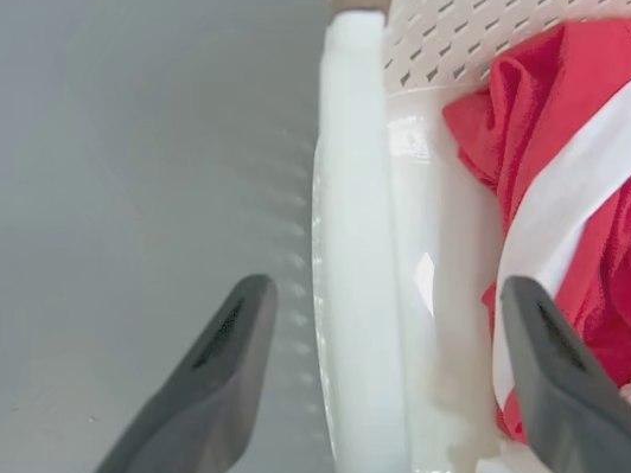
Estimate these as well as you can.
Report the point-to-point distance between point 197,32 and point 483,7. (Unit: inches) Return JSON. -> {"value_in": 4.5}
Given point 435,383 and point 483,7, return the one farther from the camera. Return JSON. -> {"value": "point 435,383"}
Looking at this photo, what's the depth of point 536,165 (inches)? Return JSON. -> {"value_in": 7.4}
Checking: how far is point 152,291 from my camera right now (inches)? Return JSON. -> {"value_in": 8.9}
